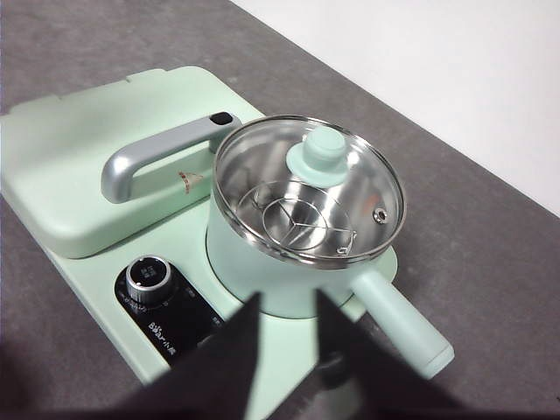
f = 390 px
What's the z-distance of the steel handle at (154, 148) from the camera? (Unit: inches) about 12.8 in
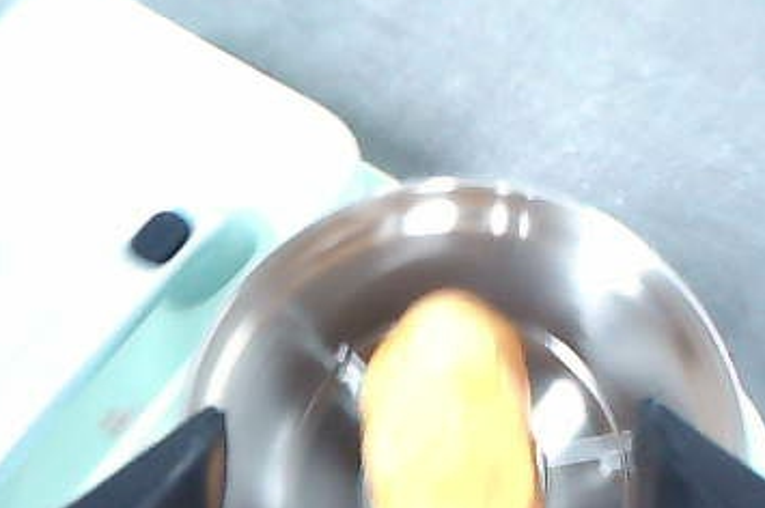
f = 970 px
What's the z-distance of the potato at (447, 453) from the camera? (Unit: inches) about 10.3 in
